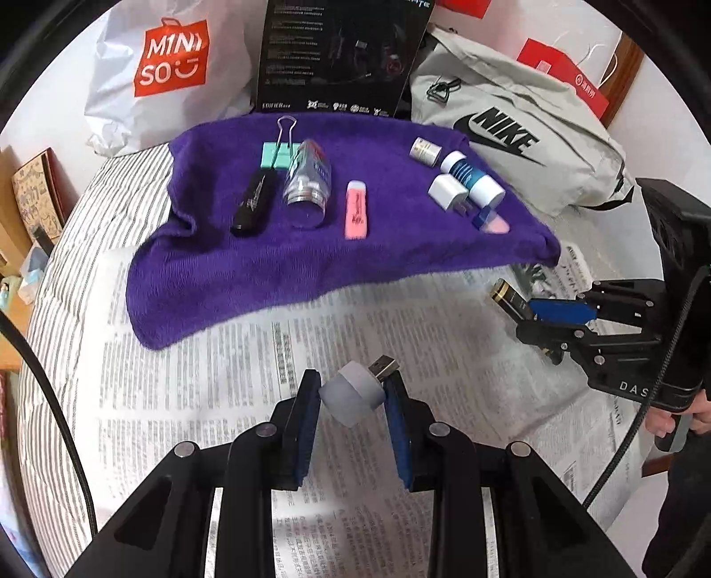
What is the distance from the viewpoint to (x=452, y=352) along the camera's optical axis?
7.07 inches

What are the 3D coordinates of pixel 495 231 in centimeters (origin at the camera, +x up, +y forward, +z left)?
(7.5, 23.3, -14.2)

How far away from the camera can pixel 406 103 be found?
1.213ft

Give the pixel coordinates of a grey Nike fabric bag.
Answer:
(525, 147)

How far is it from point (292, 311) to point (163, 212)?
159 millimetres

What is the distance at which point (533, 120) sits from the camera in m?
0.251

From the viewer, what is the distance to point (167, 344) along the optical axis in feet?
0.460

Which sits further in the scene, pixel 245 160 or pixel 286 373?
pixel 245 160

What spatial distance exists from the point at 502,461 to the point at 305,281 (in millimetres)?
138

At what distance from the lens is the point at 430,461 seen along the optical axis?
6.8 centimetres

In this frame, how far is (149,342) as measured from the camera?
0.132 meters

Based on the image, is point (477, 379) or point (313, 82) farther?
point (313, 82)

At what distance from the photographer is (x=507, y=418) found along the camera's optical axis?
15.8cm

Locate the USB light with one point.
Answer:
(356, 391)

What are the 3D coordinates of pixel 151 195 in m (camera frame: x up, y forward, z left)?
(0.111, 0.198, 0.196)

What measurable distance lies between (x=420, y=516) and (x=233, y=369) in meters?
0.137

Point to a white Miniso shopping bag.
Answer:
(169, 67)

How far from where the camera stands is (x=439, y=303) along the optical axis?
0.198 metres

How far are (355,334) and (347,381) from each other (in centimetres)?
6.6

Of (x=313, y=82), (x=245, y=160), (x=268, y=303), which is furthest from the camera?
(x=313, y=82)
